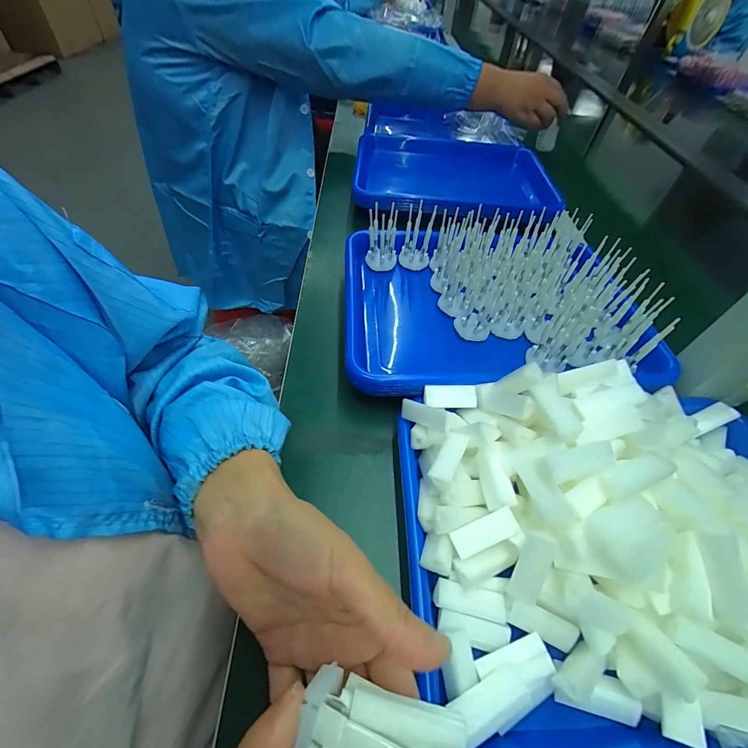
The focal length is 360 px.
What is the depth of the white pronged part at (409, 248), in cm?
44.1
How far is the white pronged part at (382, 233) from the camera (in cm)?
43.6
